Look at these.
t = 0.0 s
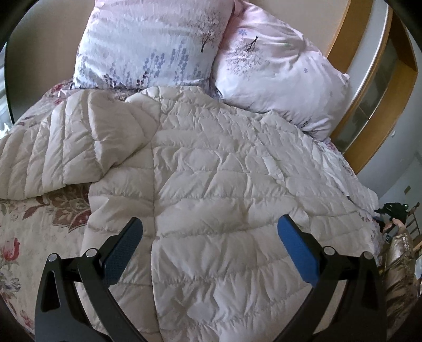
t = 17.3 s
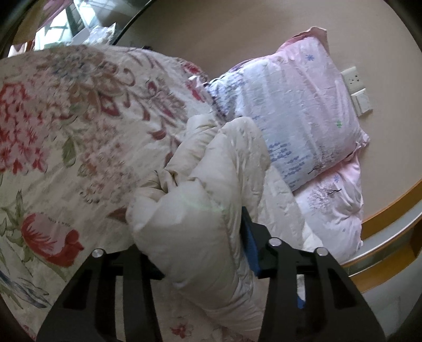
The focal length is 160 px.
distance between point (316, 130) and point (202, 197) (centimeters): 41
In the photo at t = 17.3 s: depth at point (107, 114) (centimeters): 13
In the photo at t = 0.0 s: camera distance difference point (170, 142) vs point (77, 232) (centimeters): 11
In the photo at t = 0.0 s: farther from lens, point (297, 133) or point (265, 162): point (297, 133)
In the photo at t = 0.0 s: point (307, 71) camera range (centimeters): 36
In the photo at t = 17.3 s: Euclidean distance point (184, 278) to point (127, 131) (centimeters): 14
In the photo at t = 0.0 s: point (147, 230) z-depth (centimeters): 14
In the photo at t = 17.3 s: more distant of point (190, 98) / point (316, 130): point (316, 130)
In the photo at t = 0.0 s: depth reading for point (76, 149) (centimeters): 14
